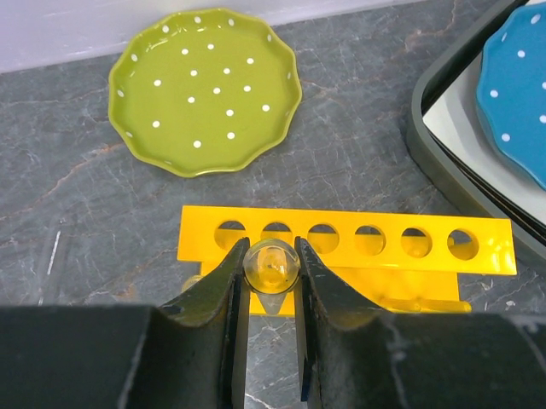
I need the actual distance from point (x=264, y=348) to point (x=299, y=85), not the on-screen one.
252 millimeters.
Is point (x=299, y=85) nearer to the camera than point (x=227, y=317), or the other way round?
Point (x=227, y=317).
How much distance separates the camera from point (x=309, y=203)?
328 millimeters.
